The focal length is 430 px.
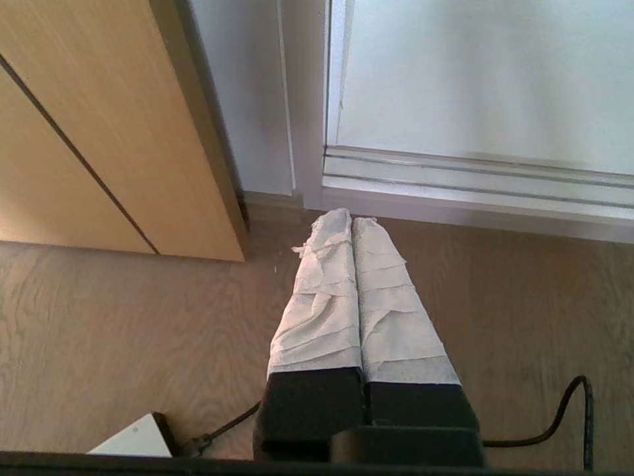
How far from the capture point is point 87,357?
677mm

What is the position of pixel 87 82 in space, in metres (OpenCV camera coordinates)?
(-0.207, -0.140, 0.383)

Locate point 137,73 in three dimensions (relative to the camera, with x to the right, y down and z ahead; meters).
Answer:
(-0.156, -0.143, 0.371)

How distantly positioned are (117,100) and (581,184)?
76.3 cm

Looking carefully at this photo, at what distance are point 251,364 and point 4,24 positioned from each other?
52.9cm

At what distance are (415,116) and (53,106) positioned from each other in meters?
0.609

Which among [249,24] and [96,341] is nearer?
[249,24]

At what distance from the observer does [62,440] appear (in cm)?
62.3

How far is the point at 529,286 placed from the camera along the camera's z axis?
0.753 metres

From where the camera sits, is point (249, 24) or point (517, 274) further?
point (517, 274)

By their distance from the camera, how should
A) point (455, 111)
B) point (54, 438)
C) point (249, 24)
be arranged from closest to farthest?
1. point (249, 24)
2. point (54, 438)
3. point (455, 111)

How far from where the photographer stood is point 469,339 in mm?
706

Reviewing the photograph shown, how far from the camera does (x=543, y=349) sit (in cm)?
70.2

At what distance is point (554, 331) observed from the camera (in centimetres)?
71.6

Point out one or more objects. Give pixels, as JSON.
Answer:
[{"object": "black cable", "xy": [588, 414]}]

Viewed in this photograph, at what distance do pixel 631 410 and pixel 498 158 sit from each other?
17.98 inches

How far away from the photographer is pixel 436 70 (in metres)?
0.863

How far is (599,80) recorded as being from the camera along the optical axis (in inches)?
33.91
